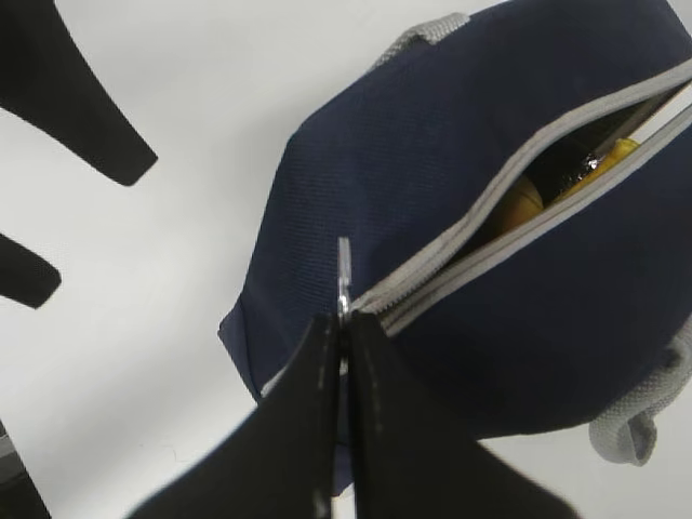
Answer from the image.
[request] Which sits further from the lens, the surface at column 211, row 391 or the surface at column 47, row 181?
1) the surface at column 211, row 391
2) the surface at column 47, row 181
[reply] 2) the surface at column 47, row 181
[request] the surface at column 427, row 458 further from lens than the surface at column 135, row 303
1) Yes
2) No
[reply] 2) No
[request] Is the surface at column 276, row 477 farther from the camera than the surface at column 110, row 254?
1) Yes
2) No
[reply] 2) No
